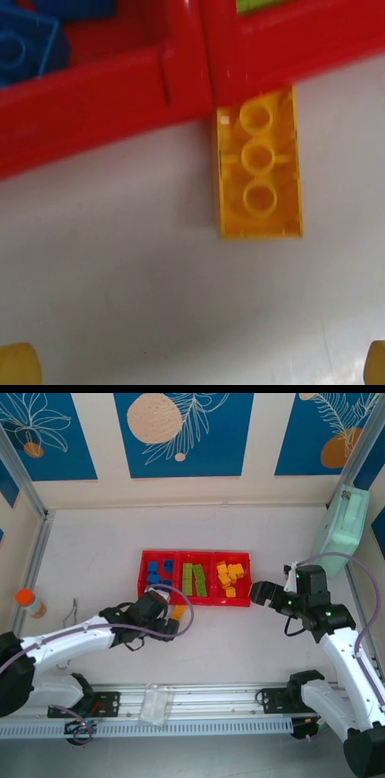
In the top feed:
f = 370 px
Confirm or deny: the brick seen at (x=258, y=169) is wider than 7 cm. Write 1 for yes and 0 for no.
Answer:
0
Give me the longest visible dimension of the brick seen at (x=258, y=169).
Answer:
5.6 cm
